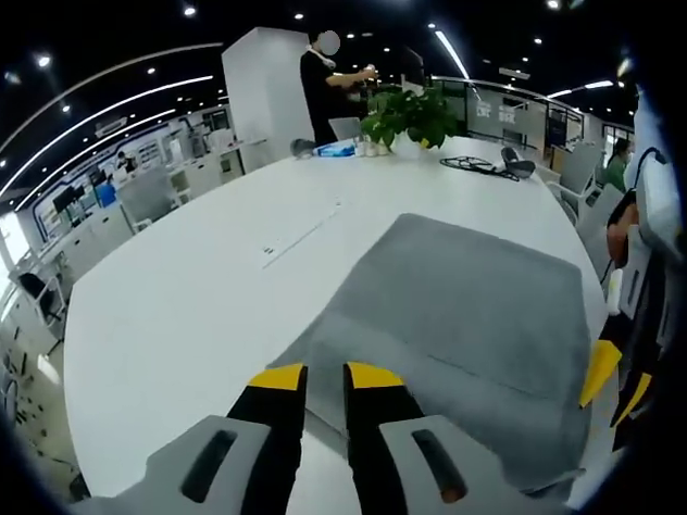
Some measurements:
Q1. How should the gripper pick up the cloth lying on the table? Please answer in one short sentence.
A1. It should pinch the cloth gently at an edge or corner and lift it slowly.

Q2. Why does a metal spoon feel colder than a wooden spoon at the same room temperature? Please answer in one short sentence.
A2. Metal conducts heat away from the hand faster than wood does.

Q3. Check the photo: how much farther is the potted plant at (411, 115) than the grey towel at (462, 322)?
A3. I'd say 47.5 centimeters.

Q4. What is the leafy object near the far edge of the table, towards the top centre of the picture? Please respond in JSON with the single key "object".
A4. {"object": "potted plant"}

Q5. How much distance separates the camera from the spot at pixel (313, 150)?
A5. Around 101.0 centimeters.

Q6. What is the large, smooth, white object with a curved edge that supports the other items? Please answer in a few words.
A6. A white table.

